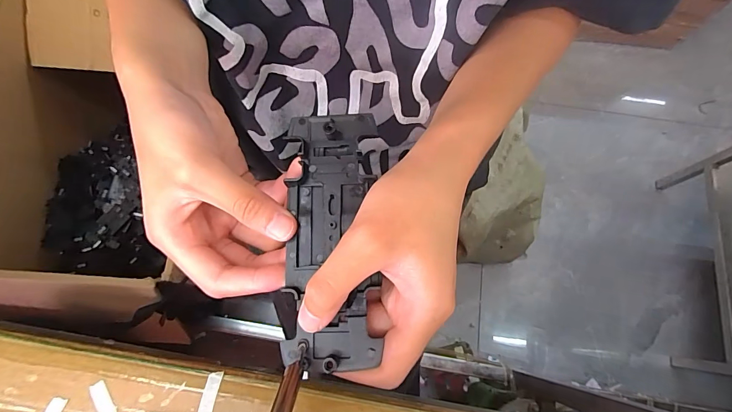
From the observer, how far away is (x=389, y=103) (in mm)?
333

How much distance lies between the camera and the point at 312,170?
19.7cm

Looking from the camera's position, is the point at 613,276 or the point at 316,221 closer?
the point at 316,221

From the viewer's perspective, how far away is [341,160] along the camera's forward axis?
19.5 cm

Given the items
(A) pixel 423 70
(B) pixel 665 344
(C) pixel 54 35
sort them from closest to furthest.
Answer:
1. (A) pixel 423 70
2. (C) pixel 54 35
3. (B) pixel 665 344

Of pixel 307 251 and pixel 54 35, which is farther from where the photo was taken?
pixel 54 35

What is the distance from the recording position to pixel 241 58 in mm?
293

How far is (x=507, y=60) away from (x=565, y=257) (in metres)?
0.95

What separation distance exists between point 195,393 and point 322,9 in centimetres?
24.6

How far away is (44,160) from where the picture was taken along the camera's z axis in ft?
2.69

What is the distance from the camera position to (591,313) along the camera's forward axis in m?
0.98

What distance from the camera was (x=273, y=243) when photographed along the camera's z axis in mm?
216

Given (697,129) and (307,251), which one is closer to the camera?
(307,251)

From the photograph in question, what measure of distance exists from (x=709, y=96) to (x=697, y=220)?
38.9cm

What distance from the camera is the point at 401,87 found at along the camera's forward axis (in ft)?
1.02

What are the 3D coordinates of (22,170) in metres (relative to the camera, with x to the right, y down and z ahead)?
(-0.705, -0.072, 0.770)

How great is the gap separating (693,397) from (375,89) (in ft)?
3.59

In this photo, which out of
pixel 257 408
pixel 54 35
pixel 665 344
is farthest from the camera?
pixel 665 344

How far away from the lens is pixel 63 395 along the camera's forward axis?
16.5 centimetres

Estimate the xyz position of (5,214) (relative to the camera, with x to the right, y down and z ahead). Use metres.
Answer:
(-0.718, 0.017, 0.748)

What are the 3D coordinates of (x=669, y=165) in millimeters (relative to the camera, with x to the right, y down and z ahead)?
(864, -116, 1070)

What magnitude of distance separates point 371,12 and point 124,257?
79.8cm

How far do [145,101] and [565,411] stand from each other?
0.83 meters
